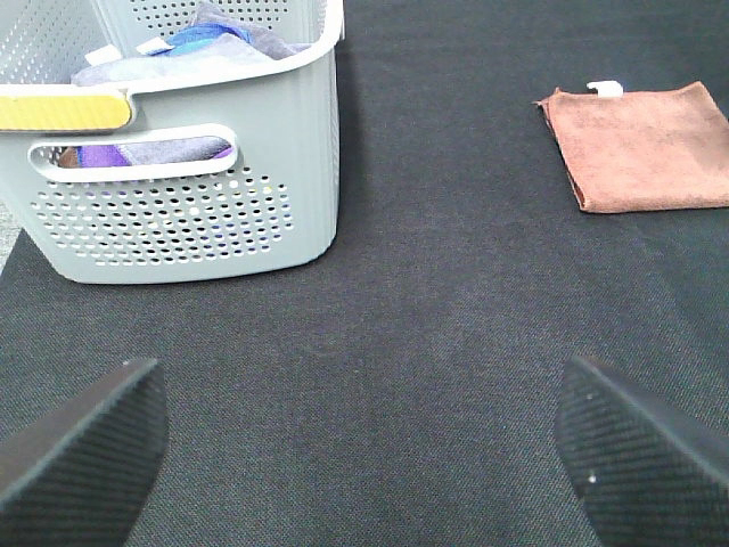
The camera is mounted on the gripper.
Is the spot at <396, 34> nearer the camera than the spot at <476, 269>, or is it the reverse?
The spot at <476, 269>.
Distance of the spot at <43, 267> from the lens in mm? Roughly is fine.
450 millimetres.
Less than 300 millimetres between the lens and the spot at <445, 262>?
No.
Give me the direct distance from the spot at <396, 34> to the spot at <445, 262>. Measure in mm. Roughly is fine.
350 millimetres.
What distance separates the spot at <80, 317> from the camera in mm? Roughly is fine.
418 millimetres.
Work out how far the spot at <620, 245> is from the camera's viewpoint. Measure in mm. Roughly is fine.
451 millimetres.
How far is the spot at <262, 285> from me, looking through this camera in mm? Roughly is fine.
432 millimetres.
